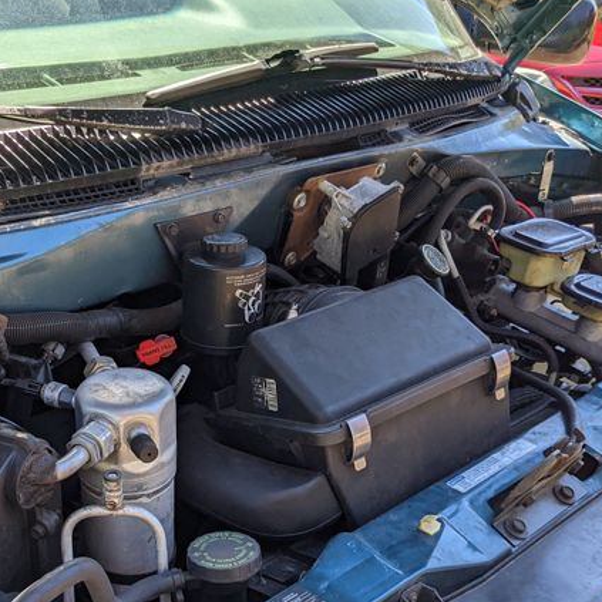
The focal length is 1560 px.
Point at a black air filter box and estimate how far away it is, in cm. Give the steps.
Position in the image: (372, 396)
Edge pixels: (218, 413), (505, 384)
Size in the image = sqrt((505 - 218)^2 + (413 - 384)^2) = 288 px
True size: about 31.2 cm
Depth = focal length * true size / size in the image = 1560 * 31.2 / 288 = 169.0 cm
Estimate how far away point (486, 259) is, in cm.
212.3
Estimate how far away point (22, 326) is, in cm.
168.0
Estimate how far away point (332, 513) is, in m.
1.652
